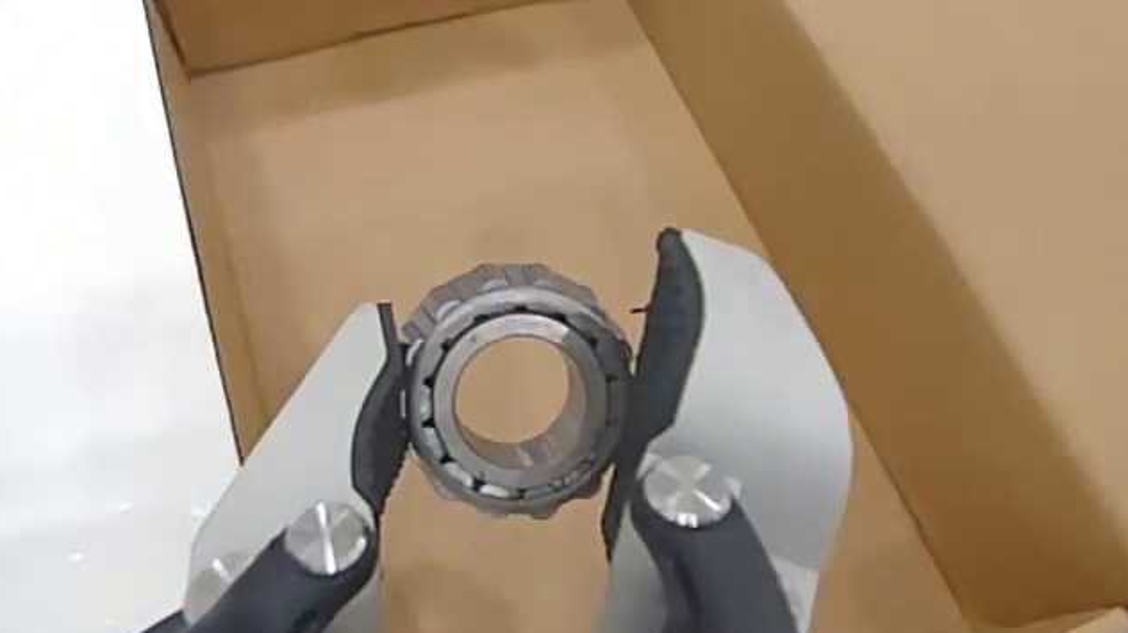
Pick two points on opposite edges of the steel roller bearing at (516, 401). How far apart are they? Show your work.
Physical size: about 3.5 cm
Edges: (516, 266), (516, 514)
Apparent size = 514 - 266 = 248 px
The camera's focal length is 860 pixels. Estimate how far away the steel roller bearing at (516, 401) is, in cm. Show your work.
Depth = focal length * physical size / apparent size = 860 * 3.5 / 248 = 12.1 cm
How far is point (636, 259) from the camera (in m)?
0.322
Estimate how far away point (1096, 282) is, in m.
0.239
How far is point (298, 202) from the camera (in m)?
0.331
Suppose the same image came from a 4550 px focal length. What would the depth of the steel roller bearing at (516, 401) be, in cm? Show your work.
Depth = focal length * physical size / apparent size = 4550 * 3.5 / 248 = 64.2 cm
